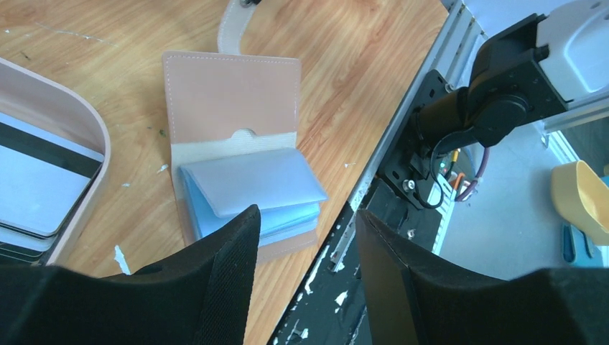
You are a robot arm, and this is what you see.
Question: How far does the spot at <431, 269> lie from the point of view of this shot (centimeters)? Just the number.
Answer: 7.6

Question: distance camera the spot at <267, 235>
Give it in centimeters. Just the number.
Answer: 23.3

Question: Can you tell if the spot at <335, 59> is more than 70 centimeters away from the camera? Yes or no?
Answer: no

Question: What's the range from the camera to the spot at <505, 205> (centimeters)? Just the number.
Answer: 44.7

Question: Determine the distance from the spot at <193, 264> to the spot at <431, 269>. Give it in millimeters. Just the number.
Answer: 60

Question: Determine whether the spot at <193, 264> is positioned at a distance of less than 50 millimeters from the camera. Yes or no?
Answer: no

